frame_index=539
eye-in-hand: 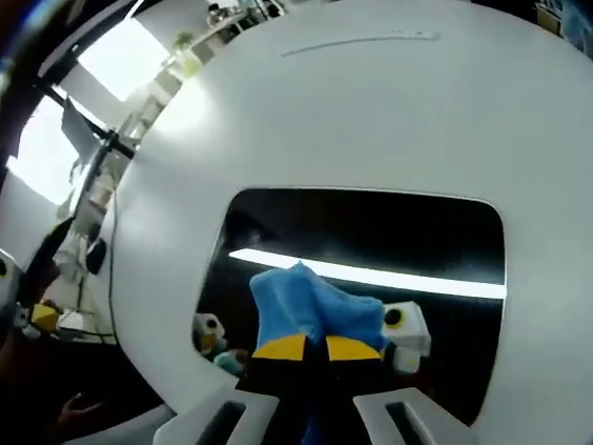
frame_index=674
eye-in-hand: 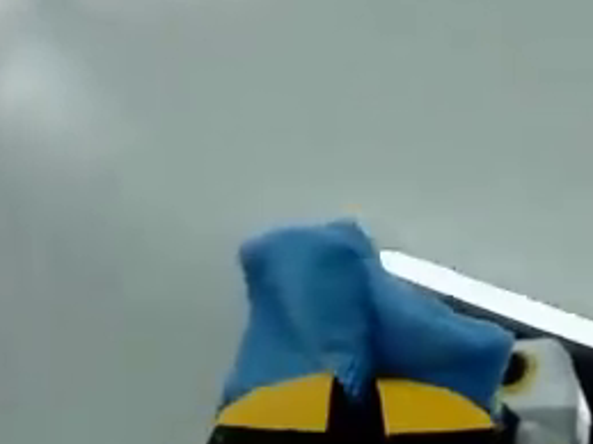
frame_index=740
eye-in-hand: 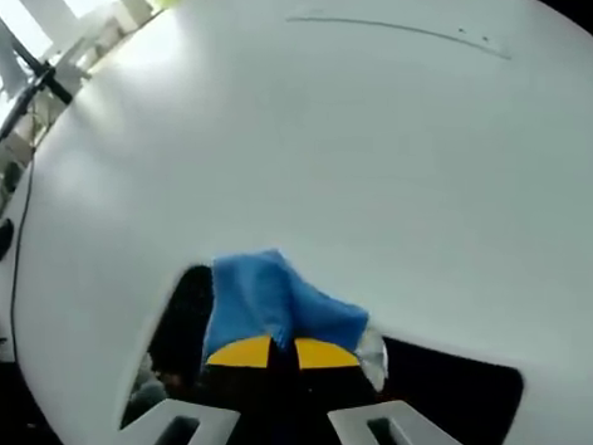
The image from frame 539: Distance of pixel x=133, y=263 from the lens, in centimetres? 27.1
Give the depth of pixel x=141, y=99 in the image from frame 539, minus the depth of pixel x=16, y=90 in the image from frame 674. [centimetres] 297.2
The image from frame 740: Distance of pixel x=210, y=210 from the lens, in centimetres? 18.3
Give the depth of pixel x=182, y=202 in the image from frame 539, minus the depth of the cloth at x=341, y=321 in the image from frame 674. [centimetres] 14.8
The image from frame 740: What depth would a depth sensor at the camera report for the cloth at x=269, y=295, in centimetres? 11.5
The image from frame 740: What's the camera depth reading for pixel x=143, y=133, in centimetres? 24.2
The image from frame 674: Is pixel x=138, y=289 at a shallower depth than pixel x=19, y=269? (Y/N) Y.
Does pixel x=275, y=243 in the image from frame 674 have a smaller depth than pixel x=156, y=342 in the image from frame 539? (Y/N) Y.
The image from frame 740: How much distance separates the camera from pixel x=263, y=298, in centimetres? 11.4
